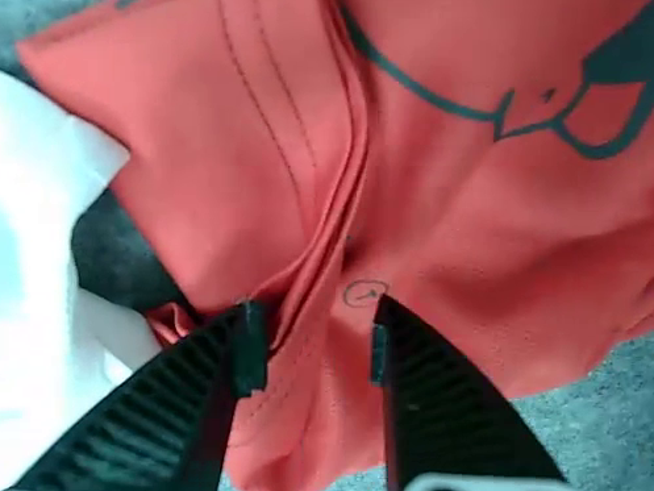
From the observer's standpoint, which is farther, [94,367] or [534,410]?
[534,410]

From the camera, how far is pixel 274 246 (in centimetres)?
13.7

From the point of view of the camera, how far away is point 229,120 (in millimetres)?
121

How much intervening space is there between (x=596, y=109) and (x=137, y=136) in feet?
0.324

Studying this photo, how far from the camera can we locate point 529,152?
0.450 ft

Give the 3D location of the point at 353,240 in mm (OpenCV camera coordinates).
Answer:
(6, -1, 139)

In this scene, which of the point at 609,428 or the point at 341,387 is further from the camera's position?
the point at 609,428

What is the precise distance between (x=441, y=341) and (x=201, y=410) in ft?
0.152

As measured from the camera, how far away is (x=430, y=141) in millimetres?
129

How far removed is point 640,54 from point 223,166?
3.53 inches

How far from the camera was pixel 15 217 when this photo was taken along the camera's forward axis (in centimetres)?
11.9

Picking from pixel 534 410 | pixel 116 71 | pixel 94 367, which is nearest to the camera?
pixel 116 71

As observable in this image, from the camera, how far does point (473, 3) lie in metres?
0.114

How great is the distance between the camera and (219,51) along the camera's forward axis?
11.3 cm

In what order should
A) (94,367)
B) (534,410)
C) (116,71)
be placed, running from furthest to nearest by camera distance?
(534,410) → (94,367) → (116,71)

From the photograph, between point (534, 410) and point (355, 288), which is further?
point (534, 410)

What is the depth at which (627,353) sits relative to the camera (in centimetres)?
19.4

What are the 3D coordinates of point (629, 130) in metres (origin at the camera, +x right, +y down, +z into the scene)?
(0.067, -0.026, 0.138)

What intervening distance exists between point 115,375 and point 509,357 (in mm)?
97

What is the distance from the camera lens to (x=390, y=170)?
0.437ft

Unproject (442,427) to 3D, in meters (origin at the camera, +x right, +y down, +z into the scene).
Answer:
(0.017, 0.027, 0.093)

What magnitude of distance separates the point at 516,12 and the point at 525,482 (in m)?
0.083

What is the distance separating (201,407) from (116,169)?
0.052 meters
